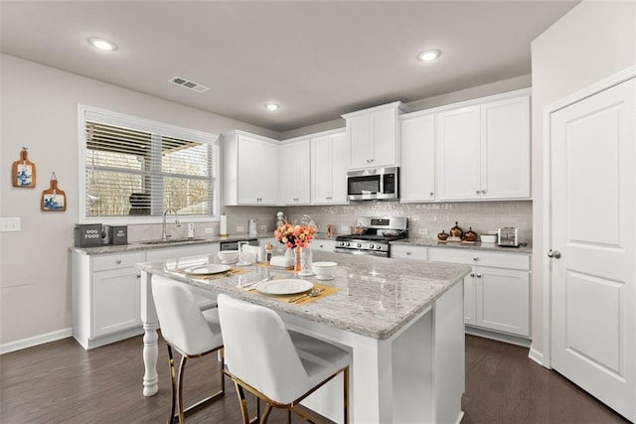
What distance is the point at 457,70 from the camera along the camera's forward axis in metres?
3.18

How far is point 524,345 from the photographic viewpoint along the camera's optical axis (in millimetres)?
2879

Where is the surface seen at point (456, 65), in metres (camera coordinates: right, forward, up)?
(1.38, 3.05, 1.46)

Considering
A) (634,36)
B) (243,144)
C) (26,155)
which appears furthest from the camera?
(243,144)

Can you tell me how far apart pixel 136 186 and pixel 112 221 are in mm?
522

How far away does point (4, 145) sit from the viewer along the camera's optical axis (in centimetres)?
281

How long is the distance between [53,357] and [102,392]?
965mm

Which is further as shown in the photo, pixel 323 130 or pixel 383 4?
pixel 323 130

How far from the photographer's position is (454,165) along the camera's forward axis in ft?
11.4

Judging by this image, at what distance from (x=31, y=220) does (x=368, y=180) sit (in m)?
3.65

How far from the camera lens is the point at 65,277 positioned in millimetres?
3162

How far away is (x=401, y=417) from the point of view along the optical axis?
165 centimetres

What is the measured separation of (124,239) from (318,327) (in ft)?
9.67

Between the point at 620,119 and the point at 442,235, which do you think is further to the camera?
the point at 442,235

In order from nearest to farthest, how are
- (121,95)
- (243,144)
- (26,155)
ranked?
(26,155) < (121,95) < (243,144)

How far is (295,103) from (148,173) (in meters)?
2.11

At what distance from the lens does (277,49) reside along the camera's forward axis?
276 centimetres

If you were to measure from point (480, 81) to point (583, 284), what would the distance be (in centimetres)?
236

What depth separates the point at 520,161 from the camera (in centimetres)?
308

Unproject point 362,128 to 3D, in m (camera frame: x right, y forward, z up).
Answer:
(0.59, 4.11, 1.12)

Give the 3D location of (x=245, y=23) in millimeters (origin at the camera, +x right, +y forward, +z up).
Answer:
(-558, 2377, 1464)

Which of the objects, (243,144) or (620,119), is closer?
(620,119)

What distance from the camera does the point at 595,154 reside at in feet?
6.88
